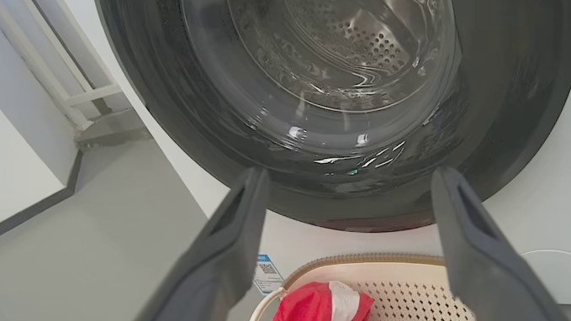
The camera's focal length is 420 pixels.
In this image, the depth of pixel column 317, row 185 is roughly 46.9 centimeters.
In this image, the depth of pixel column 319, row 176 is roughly 46.4 centimeters.
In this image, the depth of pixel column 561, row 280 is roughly 46.5 centimeters.
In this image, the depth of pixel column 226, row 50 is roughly 46.6 centimeters.
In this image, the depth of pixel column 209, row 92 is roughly 47.4 centimeters.
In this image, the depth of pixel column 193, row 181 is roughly 60.2 centimeters.
